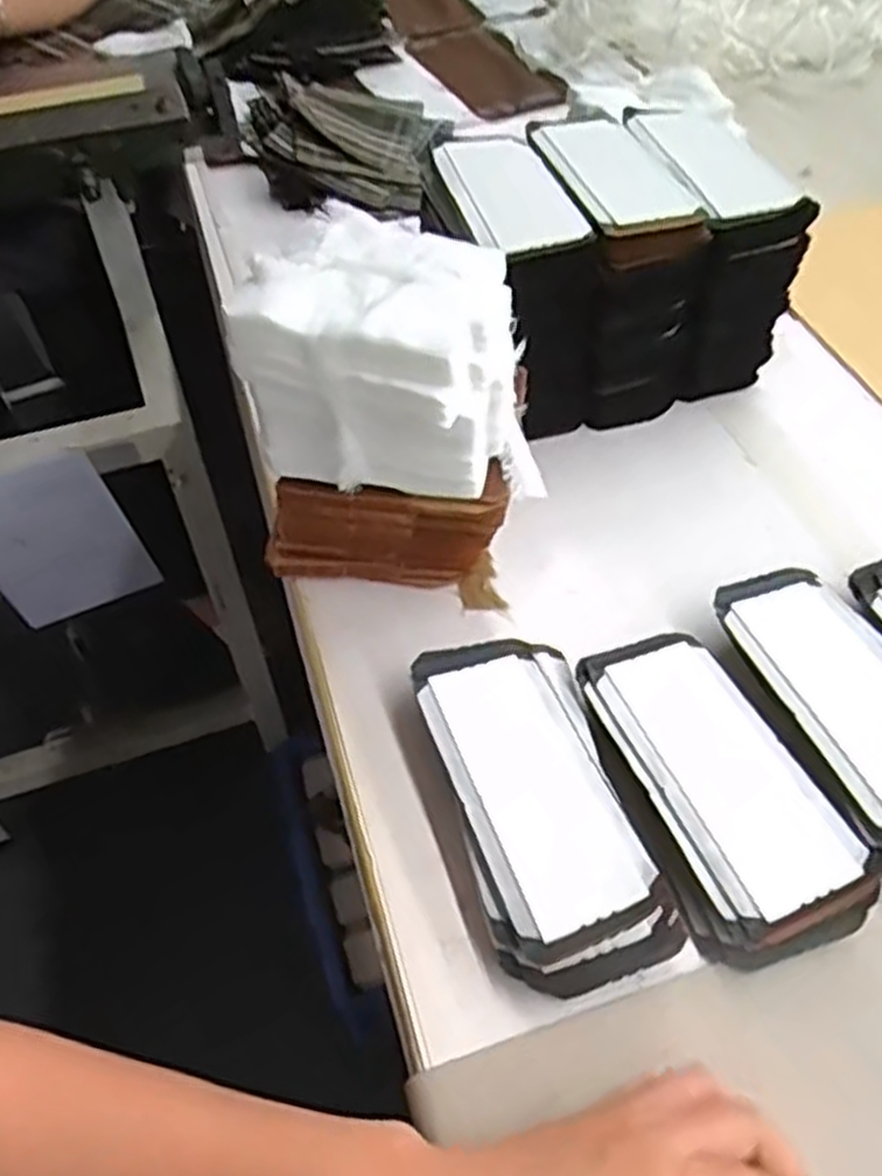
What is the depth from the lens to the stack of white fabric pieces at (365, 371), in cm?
48.6
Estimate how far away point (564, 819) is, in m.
0.44
